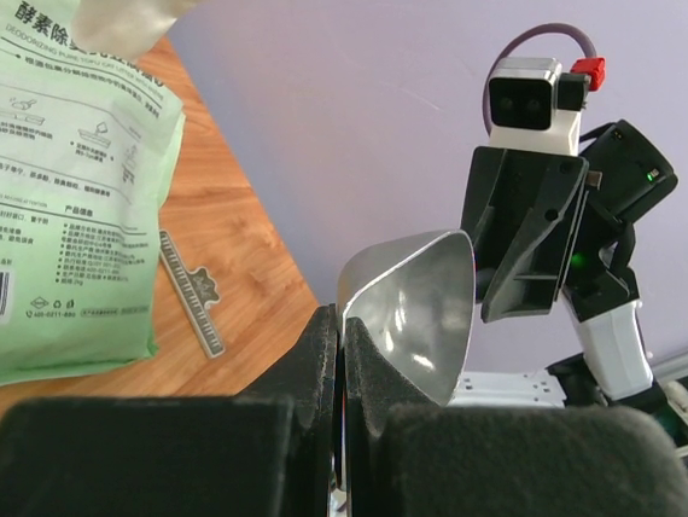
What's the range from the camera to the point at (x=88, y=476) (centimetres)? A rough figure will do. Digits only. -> 3
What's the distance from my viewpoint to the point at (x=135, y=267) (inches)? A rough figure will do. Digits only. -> 14
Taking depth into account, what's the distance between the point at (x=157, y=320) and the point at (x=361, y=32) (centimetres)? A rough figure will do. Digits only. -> 58
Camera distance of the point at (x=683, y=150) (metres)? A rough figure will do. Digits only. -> 0.69
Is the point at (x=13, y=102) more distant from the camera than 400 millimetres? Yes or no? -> no
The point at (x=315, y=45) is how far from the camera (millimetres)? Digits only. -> 797
